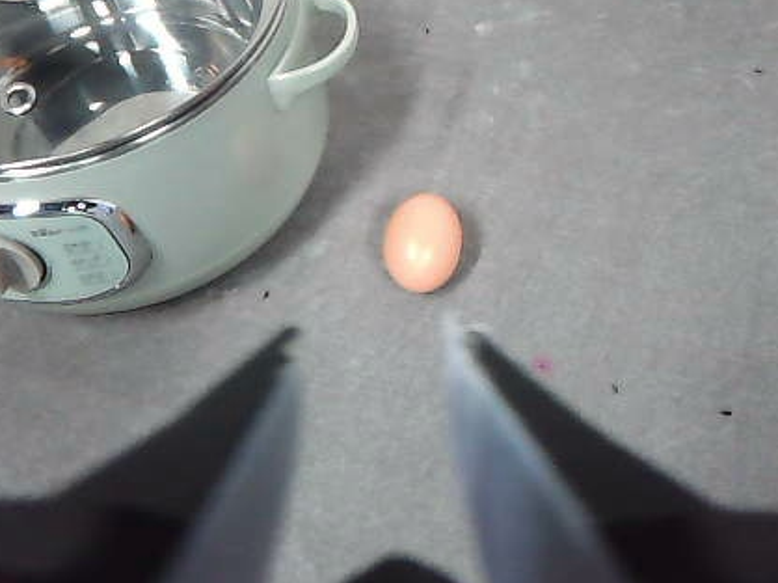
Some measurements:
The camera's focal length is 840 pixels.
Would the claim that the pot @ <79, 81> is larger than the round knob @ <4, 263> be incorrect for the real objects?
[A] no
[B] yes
A
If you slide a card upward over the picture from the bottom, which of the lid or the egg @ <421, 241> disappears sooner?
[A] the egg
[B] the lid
A
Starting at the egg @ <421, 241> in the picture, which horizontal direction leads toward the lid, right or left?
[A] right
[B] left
B
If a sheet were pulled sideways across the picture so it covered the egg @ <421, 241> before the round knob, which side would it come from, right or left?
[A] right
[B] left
A
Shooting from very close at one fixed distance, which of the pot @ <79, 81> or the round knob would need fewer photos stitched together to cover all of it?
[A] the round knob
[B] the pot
A
